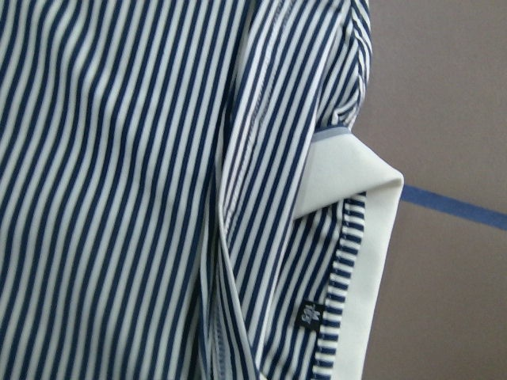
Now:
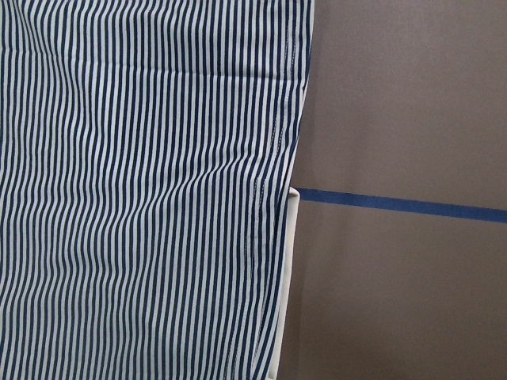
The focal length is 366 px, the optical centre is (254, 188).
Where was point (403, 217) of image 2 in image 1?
out of view
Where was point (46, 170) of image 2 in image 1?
out of view
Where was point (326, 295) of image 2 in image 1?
[418, 337]
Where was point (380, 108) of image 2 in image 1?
[496, 99]
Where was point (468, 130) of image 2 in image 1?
out of view
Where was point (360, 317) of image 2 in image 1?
[454, 369]
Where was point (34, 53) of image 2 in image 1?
out of view
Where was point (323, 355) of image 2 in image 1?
out of view
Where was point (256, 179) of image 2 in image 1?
moved
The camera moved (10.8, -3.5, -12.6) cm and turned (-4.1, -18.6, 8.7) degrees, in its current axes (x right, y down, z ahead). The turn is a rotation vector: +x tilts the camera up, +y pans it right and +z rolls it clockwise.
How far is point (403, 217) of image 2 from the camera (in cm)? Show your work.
Match in image 1: out of view, so can't triangulate
Depth by eye ≈ 29.3 cm
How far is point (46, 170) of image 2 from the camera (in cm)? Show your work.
Match in image 1: out of view, so can't triangulate
Depth by eye ≈ 32.0 cm
